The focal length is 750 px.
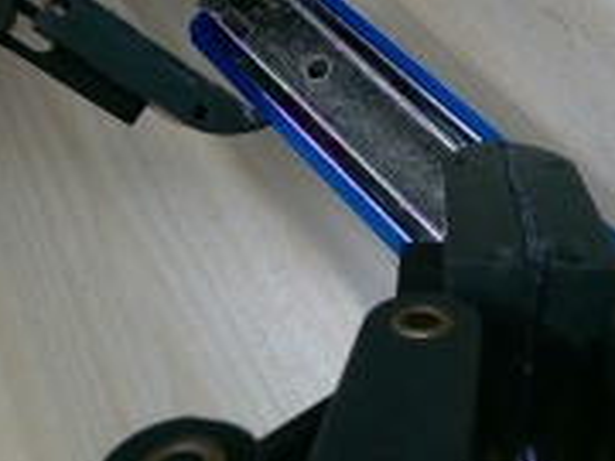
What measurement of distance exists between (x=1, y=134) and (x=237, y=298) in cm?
9.4

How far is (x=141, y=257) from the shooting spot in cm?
18.4

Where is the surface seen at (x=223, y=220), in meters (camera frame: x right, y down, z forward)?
(-0.018, -0.003, 0.176)

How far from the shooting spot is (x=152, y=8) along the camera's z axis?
0.207 meters

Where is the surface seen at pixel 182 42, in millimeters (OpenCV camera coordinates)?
(-32, -49, 198)

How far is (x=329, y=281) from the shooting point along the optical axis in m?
0.159

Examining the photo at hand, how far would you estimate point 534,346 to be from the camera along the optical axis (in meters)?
0.074

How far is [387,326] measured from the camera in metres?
0.070

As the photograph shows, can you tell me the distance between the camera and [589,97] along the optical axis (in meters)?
0.142

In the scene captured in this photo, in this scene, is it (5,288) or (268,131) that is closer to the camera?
(268,131)

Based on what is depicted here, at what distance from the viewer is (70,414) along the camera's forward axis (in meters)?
0.181

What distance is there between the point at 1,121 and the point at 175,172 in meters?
0.065

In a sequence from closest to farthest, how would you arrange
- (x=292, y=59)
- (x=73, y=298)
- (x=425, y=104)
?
(x=425, y=104) → (x=292, y=59) → (x=73, y=298)

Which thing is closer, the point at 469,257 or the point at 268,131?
the point at 469,257

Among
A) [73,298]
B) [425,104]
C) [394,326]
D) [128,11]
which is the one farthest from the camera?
[128,11]

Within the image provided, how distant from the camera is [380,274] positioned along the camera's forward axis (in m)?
0.154

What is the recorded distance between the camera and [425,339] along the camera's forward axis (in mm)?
68

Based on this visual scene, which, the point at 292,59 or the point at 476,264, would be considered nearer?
the point at 476,264

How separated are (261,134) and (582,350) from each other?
0.117 m

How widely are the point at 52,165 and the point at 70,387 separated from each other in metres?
0.059

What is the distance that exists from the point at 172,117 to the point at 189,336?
2.03 inches

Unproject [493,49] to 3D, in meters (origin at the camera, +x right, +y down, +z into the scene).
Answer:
(0.040, -0.039, 0.155)

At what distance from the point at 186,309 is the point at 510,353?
110 mm
